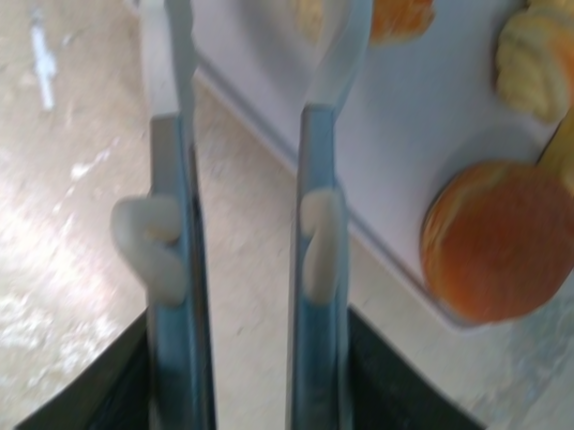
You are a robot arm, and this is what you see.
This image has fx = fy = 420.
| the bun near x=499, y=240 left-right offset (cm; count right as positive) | 12.9 |
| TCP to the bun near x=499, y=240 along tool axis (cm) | 10.8 |
